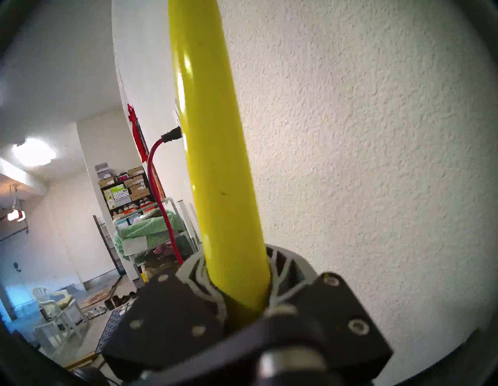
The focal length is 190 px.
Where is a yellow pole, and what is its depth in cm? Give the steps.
Position in the image: (211, 126)
Endpoints: (188, 166), (246, 155)
Size in the image = √((246 − 188)² + (166 − 155)²) = 59 px
Actual size ≈ 2.4 cm
Distance from the camera = focal length × actual size ÷ size in the image = 190 × 2.4 ÷ 59 = 7.7 cm
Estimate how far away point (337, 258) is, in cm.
20.4
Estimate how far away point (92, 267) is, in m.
3.860
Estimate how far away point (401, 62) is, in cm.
9.6
